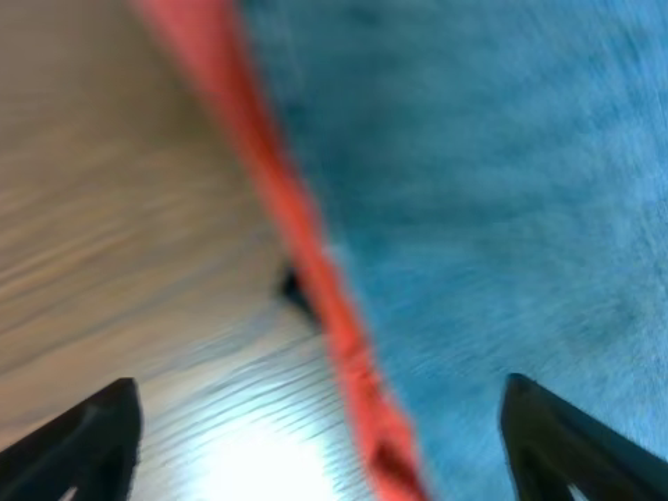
Which way is the navy garment near [526, 134] from the gripper, left or right?
right
how far is the navy garment near [526, 134] off the gripper line vertically in the hand cam
1.6 inches up
What's the camera's distance to the navy garment near [526, 134]?
about 6.5 inches
